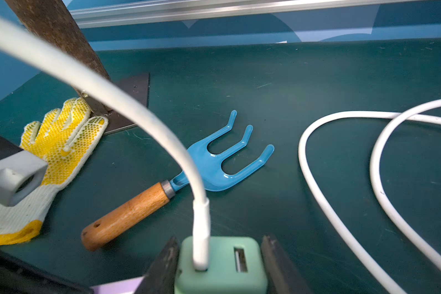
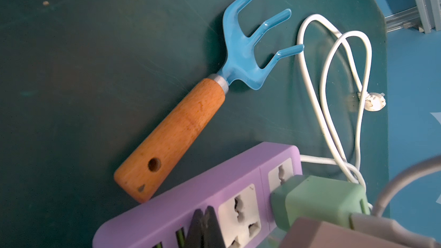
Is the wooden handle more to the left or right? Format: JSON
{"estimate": "left"}
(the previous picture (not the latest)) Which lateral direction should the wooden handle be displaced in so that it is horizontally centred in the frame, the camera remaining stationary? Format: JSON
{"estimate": "right"}
